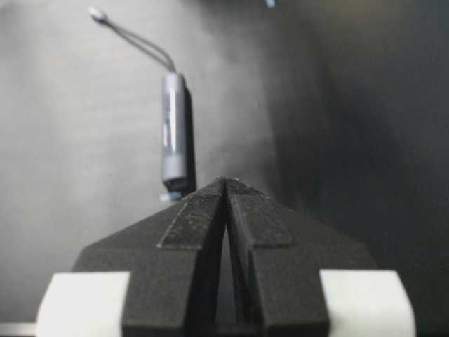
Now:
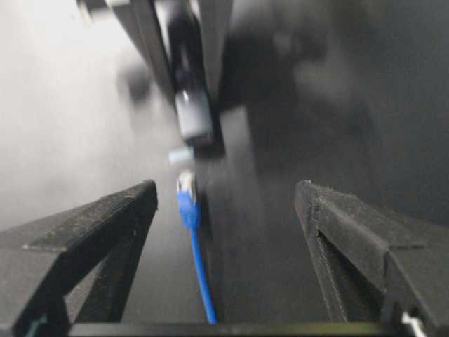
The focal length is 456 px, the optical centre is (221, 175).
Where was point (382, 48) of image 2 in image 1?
[330, 123]
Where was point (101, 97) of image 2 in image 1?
[107, 149]
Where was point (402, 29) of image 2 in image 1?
[345, 111]
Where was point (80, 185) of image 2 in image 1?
[85, 215]
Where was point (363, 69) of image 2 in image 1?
[315, 138]
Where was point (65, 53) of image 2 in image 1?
[80, 114]
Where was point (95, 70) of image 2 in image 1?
[104, 129]
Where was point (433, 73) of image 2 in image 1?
[368, 143]
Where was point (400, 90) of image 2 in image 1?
[342, 154]
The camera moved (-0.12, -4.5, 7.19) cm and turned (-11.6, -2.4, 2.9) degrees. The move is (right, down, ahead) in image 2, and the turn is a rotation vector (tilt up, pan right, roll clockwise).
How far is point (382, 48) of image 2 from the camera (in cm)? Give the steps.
In image 1: (330, 123)
Lens distortion: small
With the camera's turn undone = (330, 123) rotated by (11.6, 2.4, -2.9) degrees = (351, 18)
Disparity in x = 351 - 382 = -31 px
Pixels from centre = 351 - 221 = 130 px
Depth = (focal length · move right - pixels from centre · move ahead) / disparity = (456 · (-0.12) - 130 · 7.19) / (-31) = (-54.72 - 934.7) / (-31) = -989.42 / (-31) = 31.9 cm
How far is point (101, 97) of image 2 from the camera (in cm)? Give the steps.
In image 1: (107, 149)
Lens distortion: small
With the camera's turn undone = (107, 149) rotated by (11.6, 2.4, -2.9) degrees = (120, 60)
Disparity in y = 60 - 97 = -37 px
Pixels from centre = 60 - 175 = -115 px
Depth = (focal length · move down - pixels from centre · move ahead) / disparity = (456 · (-4.5) - (-115) · 7.19) / (-37) = (-2052 - (-826.85)) / (-37) = -1225.15 / (-37) = 33.1 cm
